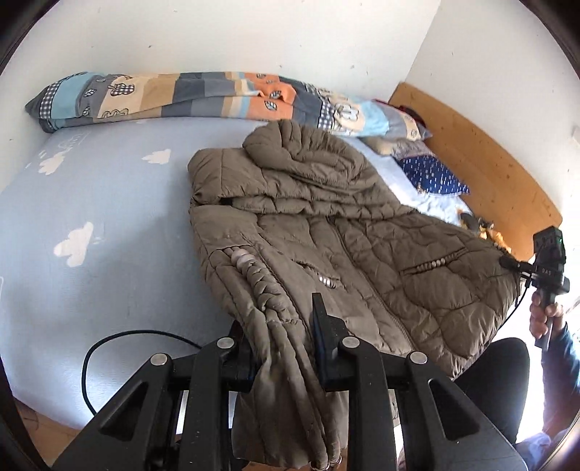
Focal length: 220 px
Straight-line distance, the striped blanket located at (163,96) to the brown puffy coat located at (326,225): seventy centimetres.
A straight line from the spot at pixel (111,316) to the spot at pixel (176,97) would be seventy-one centimetres long.
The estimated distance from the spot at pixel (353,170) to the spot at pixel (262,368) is thirty-nine centimetres.
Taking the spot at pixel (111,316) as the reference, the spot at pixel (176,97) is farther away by thirty-five centimetres.
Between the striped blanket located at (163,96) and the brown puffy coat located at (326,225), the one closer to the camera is the brown puffy coat.
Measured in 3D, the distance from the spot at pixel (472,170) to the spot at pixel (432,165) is twenty-seven centimetres.
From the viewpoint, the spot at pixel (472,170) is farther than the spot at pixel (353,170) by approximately forty-one centimetres.
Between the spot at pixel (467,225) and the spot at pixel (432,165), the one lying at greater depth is the spot at pixel (432,165).
